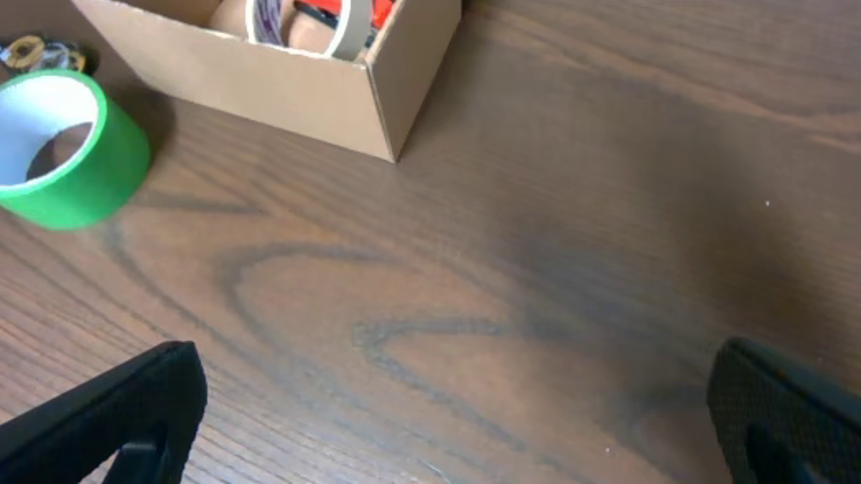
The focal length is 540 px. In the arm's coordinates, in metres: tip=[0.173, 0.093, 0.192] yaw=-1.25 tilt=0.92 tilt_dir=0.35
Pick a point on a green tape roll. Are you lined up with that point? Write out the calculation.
Green tape roll: pixel (50, 99)
Where the gripper would land, going straight down: (469, 441)
Gap right in the image ≈ -0.269 m
Gap up in the image ≈ 0.195 m
Image right, in the arm's axes = (cos(yaw), sin(yaw)) = (cos(-1.25), sin(-1.25)) = (0.315, -0.949)
Image up, in the arm's axes = (-sin(yaw), cos(yaw)) = (0.949, 0.315)
Move = gap right × image right + gap up × image up = -0.269 × (0.315, -0.949) + 0.195 × (0.949, 0.315) = (0.100, 0.317) m
New position = tip + move = (0.173, 0.093) + (0.100, 0.317) = (0.273, 0.410) m
Distance to move = √(0.100² + 0.317²) = 0.332 m
Lined up (within 0.02 m)? 0.332 ≥ 0.02, so no
